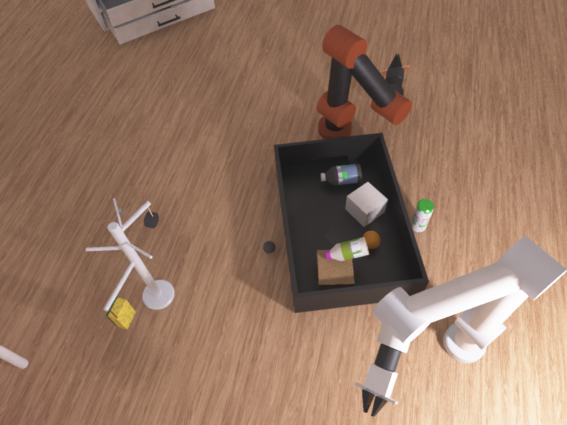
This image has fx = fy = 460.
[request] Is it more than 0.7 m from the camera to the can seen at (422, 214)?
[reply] yes
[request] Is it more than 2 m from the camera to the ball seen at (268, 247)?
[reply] no
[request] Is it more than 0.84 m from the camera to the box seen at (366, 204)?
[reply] yes
